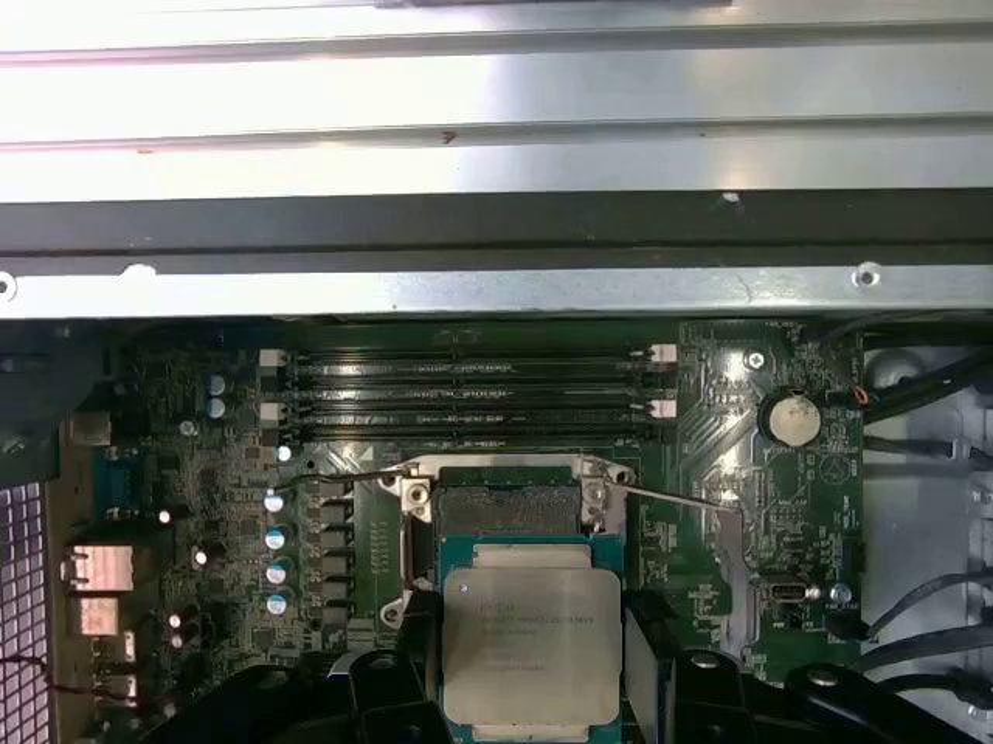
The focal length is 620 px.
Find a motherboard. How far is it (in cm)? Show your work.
Location: (256, 461)
Edge pixels: (81, 533), (860, 515)
Size in the image = √((860 − 81)² + (533 − 515)²) = 779 px
Physical size ≈ 30.7 cm
Depth = focal length × physical size / size in the image = 620 × 30.7 / 779 = 24.4 cm
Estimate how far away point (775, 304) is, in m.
0.10
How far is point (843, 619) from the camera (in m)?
0.24
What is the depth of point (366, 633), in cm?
25.2
